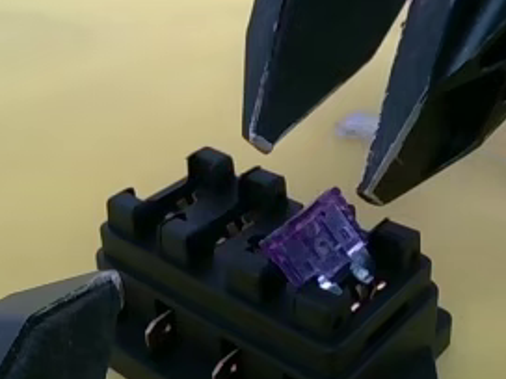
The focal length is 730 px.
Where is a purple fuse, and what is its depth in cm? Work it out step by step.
Pixel: (317, 244)
Opposite edges: (288, 283), (360, 227)
Span in pixels = √((360 − 288)² + (283 − 227)²) = 91 px
Physical span ≈ 1.7 cm
Distance from the camera = focal length × physical span / span in pixels = 730 × 1.7 / 91 = 13.6 cm
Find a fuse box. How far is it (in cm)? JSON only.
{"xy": [274, 333], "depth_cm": 12.9}
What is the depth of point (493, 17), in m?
0.100
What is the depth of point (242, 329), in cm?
13.4
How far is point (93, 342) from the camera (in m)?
0.094
